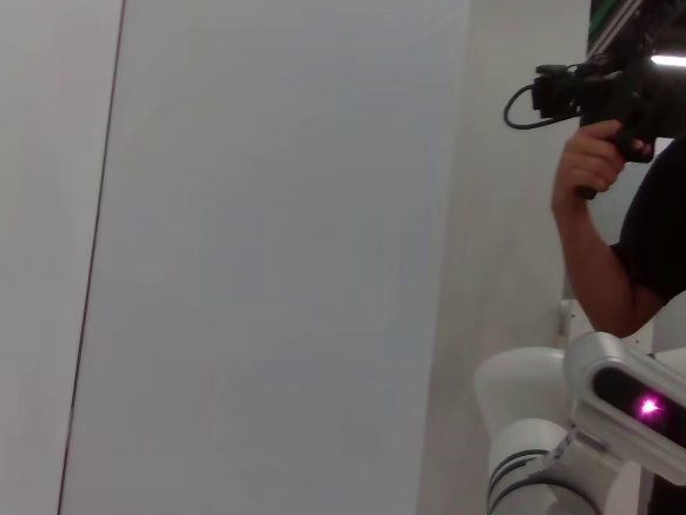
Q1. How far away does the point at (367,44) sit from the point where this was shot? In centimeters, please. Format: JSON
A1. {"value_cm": 75.7}

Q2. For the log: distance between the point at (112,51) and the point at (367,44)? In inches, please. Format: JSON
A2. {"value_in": 10.4}

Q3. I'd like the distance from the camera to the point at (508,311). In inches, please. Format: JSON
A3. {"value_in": 53.0}

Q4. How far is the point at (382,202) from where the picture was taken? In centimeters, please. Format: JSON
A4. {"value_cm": 75.3}

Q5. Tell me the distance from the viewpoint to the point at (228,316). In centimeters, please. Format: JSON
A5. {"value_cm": 74.6}

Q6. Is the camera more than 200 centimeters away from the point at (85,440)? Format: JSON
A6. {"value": false}

